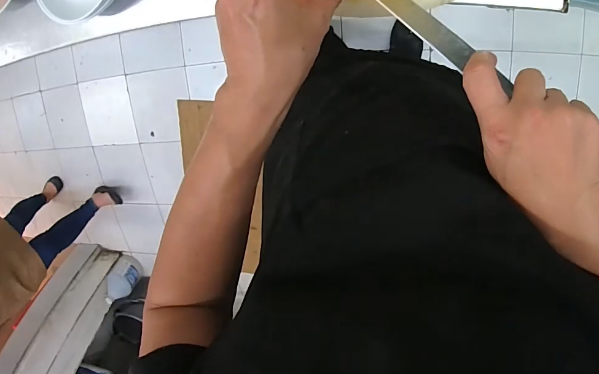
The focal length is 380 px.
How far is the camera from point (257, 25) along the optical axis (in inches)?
9.38

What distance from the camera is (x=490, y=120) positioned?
0.740 feet

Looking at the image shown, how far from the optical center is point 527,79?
0.759 feet

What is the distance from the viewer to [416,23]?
258mm

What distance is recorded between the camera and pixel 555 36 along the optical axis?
99.6cm

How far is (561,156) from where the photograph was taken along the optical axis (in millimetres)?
198

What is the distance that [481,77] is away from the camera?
0.226 meters

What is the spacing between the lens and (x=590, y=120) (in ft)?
0.622
